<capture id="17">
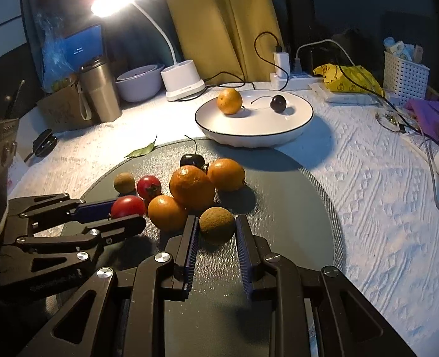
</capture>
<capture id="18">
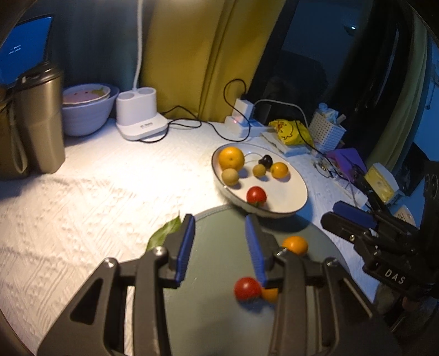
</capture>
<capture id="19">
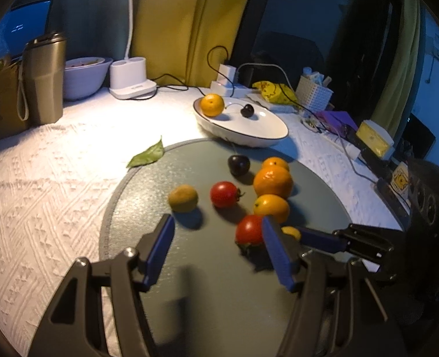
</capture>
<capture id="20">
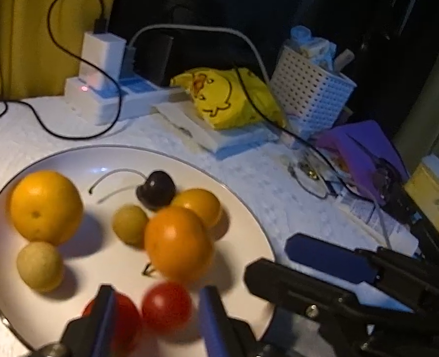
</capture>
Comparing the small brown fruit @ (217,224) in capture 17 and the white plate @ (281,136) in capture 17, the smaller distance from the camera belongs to the small brown fruit.
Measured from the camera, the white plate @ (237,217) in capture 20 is 223 mm away.
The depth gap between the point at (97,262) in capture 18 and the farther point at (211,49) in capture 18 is 151 mm.
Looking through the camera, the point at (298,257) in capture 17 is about 137 mm away.
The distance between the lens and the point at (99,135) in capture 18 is 275 mm.
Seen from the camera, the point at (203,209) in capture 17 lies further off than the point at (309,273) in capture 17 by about 101 mm.
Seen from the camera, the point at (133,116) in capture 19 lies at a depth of 274 mm.
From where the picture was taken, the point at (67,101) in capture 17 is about 364 mm away.
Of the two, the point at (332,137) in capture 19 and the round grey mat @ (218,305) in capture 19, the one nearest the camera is the round grey mat @ (218,305) in capture 19.
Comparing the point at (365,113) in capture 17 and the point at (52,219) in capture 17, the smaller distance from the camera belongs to the point at (52,219) in capture 17.
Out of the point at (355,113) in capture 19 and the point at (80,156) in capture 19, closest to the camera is the point at (80,156) in capture 19.
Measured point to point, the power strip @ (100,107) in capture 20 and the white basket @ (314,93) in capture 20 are 289 mm apart.
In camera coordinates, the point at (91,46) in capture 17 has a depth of 399 mm.
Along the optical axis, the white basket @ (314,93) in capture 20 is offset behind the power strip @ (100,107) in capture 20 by 131 mm.
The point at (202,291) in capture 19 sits 118 mm from the camera.
